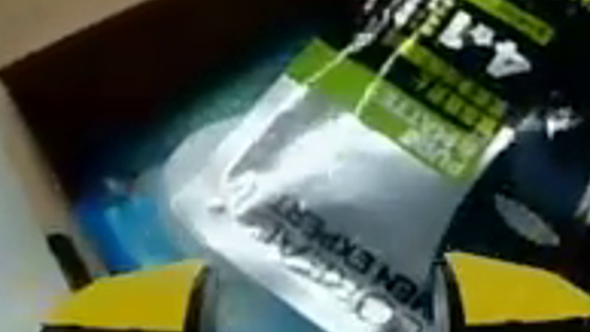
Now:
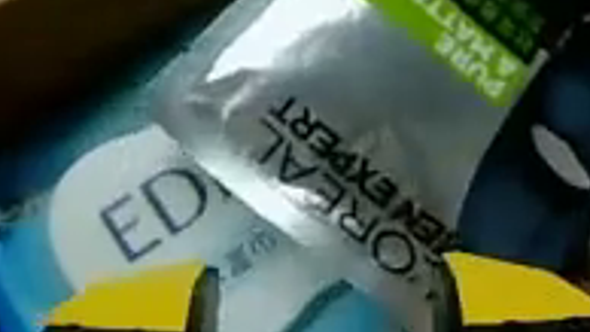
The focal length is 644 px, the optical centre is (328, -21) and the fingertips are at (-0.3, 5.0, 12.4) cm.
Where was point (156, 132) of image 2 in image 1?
[246, 118]
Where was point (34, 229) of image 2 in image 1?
[145, 198]
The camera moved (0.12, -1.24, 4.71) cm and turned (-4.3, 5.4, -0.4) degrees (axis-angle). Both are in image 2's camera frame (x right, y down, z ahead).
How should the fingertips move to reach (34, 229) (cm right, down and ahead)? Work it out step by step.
In image 1: (145, 198)
Lens distortion: too large to triangulate
Estimated depth ≈ 15.7 cm
Right of the camera ≈ -8.2 cm
Down from the camera ≈ 7.0 cm
Offset = (right, down, depth) − fingertips = (-8.2, 7.0, 15.7) − (-0.3, 5.0, 12.4) = (-7.9, 2.0, 3.3) cm
Between the fingers? no
